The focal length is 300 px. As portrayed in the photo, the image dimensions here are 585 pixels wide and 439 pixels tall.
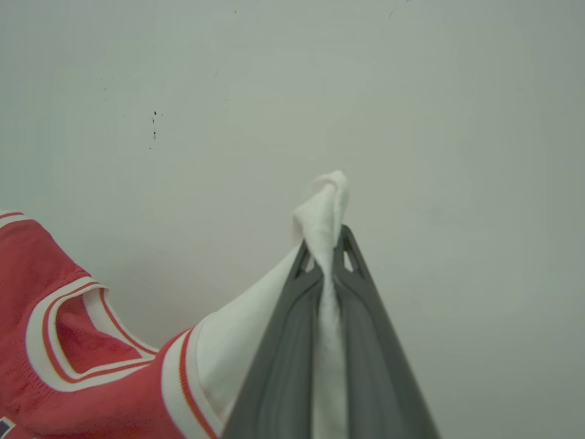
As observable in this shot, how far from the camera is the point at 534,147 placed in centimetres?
26.7

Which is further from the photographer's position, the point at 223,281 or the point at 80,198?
the point at 80,198

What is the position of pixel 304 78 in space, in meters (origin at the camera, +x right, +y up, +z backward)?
(0.015, 0.161, -0.334)

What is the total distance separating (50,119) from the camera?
0.448m

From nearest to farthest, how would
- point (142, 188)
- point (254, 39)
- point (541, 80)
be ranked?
point (541, 80), point (254, 39), point (142, 188)

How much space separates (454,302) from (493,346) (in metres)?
0.061

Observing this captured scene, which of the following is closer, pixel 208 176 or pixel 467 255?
pixel 467 255

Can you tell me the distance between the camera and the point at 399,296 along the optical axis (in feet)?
1.038

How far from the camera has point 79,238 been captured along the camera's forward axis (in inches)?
17.56

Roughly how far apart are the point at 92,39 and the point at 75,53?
3.3cm

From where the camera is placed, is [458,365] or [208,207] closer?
[458,365]

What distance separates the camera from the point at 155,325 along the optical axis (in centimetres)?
41.8

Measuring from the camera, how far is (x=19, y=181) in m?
0.475

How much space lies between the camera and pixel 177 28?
37.8 centimetres

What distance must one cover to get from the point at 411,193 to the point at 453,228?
57mm

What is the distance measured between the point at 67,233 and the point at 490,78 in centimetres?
57.5

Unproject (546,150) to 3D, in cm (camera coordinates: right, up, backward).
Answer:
(25.3, 6.9, -26.3)

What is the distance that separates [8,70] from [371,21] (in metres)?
0.541

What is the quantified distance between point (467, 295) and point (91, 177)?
0.499 metres

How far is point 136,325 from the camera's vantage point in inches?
16.83

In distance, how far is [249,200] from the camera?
1.191 feet

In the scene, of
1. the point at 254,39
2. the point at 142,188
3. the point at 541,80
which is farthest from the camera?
the point at 142,188

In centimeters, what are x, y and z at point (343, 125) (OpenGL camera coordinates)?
(5.8, 10.5, -32.4)
